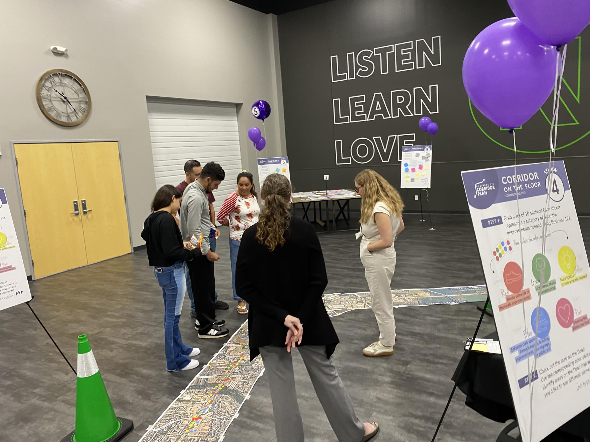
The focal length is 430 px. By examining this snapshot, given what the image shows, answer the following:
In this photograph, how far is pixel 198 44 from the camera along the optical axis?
918 centimetres

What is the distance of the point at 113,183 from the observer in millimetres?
7457

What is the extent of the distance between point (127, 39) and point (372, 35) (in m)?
5.36

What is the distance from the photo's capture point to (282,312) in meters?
1.93

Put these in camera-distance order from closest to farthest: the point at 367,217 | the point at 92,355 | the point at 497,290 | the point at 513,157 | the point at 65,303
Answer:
the point at 497,290, the point at 92,355, the point at 367,217, the point at 65,303, the point at 513,157

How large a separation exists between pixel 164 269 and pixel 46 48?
17.2 feet

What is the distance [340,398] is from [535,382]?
0.86 metres

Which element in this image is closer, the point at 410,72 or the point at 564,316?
the point at 564,316

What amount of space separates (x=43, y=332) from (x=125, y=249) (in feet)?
11.7

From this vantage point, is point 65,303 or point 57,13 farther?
point 57,13

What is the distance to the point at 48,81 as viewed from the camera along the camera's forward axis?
21.1 feet

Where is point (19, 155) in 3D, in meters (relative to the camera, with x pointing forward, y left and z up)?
(6.08, 3.87, 0.92)

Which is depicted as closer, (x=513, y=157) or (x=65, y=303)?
(x=65, y=303)

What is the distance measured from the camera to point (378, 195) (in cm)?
301

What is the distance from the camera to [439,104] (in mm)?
9391

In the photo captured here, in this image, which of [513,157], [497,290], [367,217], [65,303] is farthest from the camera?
[513,157]

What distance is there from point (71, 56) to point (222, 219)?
461cm

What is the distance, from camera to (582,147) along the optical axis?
27.1ft

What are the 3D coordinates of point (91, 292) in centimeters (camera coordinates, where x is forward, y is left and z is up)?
(550, 258, -90)

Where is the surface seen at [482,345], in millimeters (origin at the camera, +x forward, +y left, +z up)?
(1926, -833, -553)

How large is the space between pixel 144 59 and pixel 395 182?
5.88 metres

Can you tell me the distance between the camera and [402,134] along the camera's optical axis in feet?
32.4

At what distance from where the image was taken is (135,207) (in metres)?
7.92
